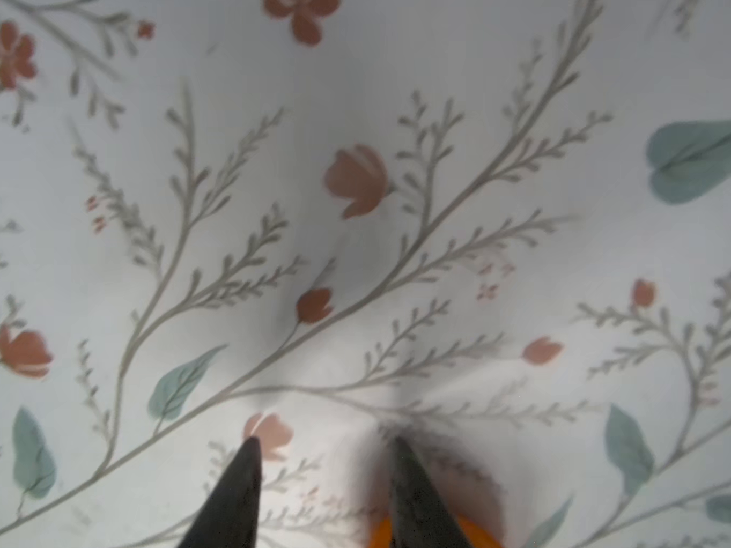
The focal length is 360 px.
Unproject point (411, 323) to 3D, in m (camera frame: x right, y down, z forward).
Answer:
(0.012, 0.012, 0.099)

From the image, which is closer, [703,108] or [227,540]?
[227,540]

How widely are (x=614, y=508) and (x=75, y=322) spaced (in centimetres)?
16.4

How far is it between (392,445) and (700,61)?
0.113m

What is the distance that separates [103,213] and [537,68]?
11.0cm

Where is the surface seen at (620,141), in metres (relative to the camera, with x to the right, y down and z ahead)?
(0.058, -0.029, 0.089)

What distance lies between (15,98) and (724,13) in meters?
0.161

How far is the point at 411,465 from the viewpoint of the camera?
0.084 meters

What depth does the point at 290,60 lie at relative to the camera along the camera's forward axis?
3.12 inches

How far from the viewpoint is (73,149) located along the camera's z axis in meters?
0.082

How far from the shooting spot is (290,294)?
0.313 ft

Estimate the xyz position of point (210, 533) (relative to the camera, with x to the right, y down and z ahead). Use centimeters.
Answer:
(-2.8, 4.3, 6.4)

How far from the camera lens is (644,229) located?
0.312ft

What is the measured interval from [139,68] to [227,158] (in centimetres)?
2.8

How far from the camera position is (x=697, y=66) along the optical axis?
0.085 meters

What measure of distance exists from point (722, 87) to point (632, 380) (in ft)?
0.226

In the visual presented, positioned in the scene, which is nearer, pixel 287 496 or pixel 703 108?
pixel 703 108

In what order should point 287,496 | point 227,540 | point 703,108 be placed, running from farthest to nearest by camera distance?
1. point 287,496
2. point 703,108
3. point 227,540

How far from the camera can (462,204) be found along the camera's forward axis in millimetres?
91

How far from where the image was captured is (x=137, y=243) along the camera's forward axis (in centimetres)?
8.9

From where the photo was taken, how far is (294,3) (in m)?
0.076

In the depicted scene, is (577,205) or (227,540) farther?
(577,205)

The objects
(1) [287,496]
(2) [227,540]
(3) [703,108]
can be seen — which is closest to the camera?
(2) [227,540]
